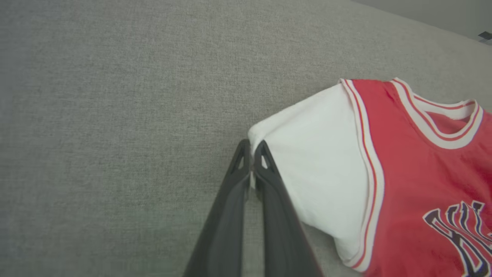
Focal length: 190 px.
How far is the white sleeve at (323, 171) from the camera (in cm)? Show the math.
Real span ≈ 11.8 cm
Endpoints: (291, 106), (358, 240)
Span in pixels = √((358 − 291)² + (240 − 106)²) = 150 px
Distance = focal length × real span / span in pixels = 190 × 11.8 / 150 = 14.9 cm
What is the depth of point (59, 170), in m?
0.123
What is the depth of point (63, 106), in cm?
13.4
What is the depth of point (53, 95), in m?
0.135
